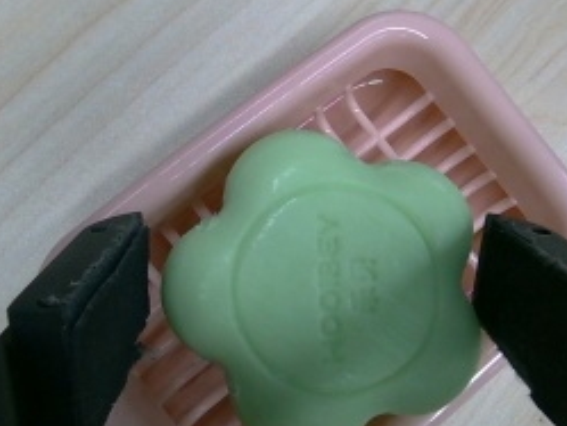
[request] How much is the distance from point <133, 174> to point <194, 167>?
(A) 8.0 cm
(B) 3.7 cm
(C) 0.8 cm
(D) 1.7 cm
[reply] (B) 3.7 cm
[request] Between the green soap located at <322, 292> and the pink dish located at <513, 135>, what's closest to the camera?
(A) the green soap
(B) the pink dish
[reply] (A) the green soap
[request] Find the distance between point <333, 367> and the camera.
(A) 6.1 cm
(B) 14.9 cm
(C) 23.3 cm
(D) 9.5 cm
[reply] (D) 9.5 cm
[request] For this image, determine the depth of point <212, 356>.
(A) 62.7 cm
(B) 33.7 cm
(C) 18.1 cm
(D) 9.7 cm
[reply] (D) 9.7 cm
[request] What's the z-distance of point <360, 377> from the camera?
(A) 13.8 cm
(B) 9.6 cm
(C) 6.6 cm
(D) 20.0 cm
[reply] (B) 9.6 cm
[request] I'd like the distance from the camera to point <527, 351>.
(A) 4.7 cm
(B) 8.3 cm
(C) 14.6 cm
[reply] (B) 8.3 cm
